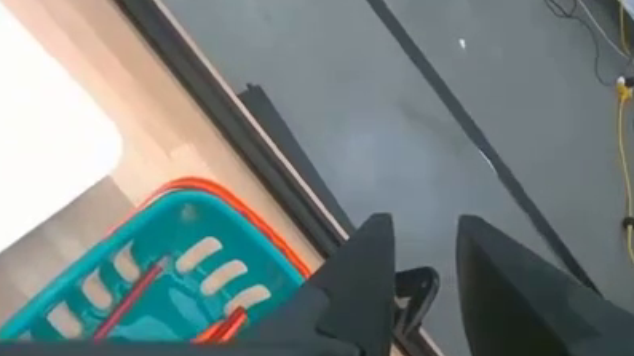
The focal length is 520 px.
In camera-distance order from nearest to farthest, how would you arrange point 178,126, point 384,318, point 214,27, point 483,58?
point 384,318, point 178,126, point 214,27, point 483,58

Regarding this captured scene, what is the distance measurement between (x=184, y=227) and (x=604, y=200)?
2390 millimetres

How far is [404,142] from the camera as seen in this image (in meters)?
1.774

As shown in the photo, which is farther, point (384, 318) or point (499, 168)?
point (499, 168)

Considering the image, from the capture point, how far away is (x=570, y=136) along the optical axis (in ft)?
7.521

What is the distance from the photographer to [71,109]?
1.145 ft

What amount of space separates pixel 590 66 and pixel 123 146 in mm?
2682

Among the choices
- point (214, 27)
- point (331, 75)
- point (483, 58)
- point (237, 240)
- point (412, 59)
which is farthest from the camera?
point (483, 58)

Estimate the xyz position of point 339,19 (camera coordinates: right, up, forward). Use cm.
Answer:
(8.0, 54.7, 177.6)

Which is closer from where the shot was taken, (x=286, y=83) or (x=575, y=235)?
(x=286, y=83)

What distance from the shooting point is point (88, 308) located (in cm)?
38.9

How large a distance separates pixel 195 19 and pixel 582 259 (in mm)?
1777

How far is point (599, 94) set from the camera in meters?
2.506

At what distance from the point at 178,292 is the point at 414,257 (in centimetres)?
133.0

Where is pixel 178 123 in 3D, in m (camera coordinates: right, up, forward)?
(-0.119, 0.048, 0.464)

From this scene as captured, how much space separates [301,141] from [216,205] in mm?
1220

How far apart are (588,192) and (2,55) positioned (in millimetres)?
2369

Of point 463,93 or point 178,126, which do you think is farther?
point 463,93

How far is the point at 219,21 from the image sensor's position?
1.546 m

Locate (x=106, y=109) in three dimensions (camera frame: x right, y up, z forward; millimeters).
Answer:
(-169, 56, 437)

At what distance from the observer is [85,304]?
389 mm

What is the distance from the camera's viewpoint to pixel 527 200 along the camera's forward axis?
202.3 centimetres

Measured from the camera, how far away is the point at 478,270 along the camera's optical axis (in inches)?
3.55
